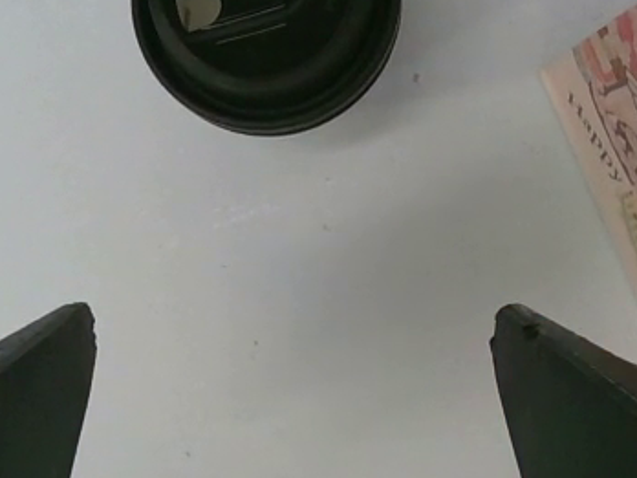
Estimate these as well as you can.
Could you estimate how far the spot at pixel 473,359 is from the camera? Measure in cm. No need to be exact. Leave out the unit.
34

Could you estimate how far the spot at pixel 319,235 is from the camera? Measure in cm. No need to be exact. Leave out the unit.
34

Could you estimate how far the spot at pixel 423,453 is from the camera? Measure in cm. No need to be exact. Leave out the unit.
34

Could you estimate how far the spot at pixel 180,96 is from the camera? Measure in cm. No need to be exact. Leave out the unit.
23

Could you estimate how far the spot at pixel 68,299 is from the camera? Measure in cm. No need to be exact. Leave out the unit.
34

Could you estimate how far the spot at pixel 531,242 is from the camera? Measure in cm. No need to be exact. Leave out the unit.
33

Any idea how far the spot at pixel 108,2 is from the spot at pixel 180,96? Measure in cm. No need to be exact. Leave out the unit.
13

How far do you reckon the spot at pixel 473,359 is from the spot at pixel 531,242? Measure in cm. No need to be exact. Leave out the unit.
6

